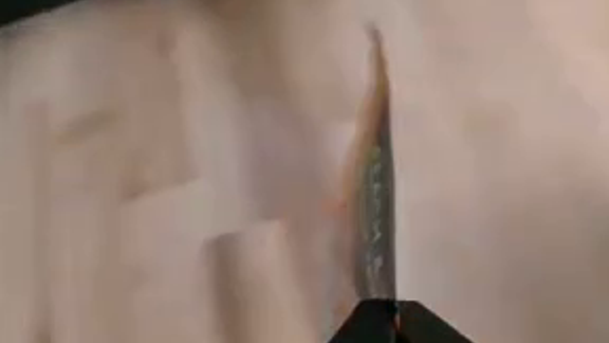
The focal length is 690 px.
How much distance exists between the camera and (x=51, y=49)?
0.481 metres

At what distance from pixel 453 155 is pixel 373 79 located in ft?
0.248

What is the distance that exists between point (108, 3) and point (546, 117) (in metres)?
0.308

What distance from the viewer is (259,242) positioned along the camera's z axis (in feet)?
1.200

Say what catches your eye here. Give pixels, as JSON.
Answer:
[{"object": "tea sachet", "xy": [373, 189]}]

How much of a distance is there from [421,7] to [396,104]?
73 millimetres

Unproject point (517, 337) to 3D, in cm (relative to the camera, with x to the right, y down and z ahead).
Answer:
(9.8, 7.7, 30.7)

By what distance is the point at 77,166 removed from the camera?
423 mm

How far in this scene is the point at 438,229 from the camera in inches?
13.54

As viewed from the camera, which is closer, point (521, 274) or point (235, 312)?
point (521, 274)

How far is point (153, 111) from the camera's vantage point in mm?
431

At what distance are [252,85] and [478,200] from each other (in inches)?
6.16

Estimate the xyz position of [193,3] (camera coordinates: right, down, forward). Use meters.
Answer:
(-0.074, -0.113, 0.470)

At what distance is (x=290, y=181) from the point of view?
1.248ft

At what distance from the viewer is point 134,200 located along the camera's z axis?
0.400 metres

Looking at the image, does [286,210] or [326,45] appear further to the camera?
[326,45]

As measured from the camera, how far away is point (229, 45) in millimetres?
443

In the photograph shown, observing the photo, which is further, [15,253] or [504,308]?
[15,253]
